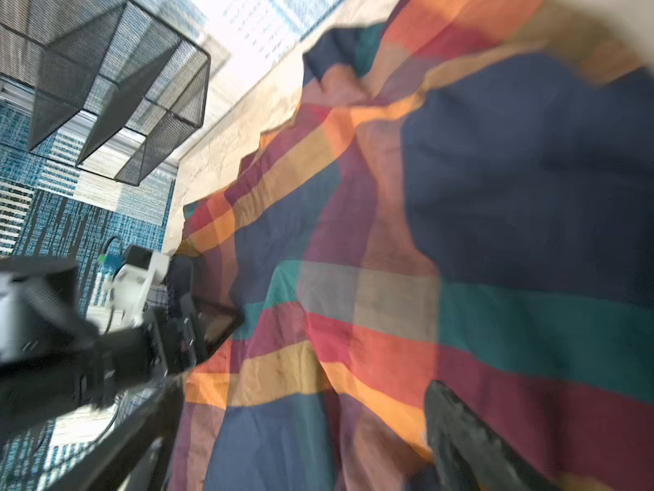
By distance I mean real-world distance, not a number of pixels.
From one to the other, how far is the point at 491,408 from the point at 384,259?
0.096 meters

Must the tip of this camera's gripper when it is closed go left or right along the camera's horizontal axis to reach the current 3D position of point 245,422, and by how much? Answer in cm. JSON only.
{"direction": "left", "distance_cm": 7.0}

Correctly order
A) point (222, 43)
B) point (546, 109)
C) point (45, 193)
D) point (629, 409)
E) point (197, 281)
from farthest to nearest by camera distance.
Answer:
point (45, 193) > point (222, 43) > point (197, 281) > point (546, 109) > point (629, 409)

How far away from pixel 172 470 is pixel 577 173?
46.4 centimetres

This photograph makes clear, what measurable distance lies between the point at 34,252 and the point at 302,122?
628 mm

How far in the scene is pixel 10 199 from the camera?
49.6 centimetres

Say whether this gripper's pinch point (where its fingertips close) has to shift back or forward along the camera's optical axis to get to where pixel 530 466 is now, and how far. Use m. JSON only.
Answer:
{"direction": "back", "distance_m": 0.029}

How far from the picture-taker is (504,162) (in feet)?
0.536

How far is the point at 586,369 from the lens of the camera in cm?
13.4

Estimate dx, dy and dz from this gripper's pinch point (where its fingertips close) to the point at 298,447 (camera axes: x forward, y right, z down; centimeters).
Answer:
(12.5, -1.4, 10.1)

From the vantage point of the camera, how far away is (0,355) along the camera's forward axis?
168 mm

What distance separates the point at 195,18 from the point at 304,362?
0.487 m

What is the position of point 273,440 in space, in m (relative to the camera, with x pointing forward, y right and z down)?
(0.236, -0.047, 0.157)

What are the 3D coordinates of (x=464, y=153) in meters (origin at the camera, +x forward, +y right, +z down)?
(0.175, 0.082, -0.052)

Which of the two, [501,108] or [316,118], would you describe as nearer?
[501,108]

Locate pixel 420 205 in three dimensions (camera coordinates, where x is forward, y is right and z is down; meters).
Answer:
(0.191, 0.062, -0.025)

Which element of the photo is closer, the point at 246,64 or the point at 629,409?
the point at 629,409

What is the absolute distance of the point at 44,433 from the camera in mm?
491

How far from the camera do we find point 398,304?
0.187 m

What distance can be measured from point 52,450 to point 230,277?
0.549 metres

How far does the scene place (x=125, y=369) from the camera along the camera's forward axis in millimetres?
232

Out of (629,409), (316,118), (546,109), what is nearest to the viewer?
(629,409)

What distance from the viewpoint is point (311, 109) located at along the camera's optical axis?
29.0cm

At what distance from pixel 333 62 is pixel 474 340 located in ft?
0.881

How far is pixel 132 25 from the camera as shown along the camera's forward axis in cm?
37.2

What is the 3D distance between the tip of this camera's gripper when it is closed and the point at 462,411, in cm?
4.9
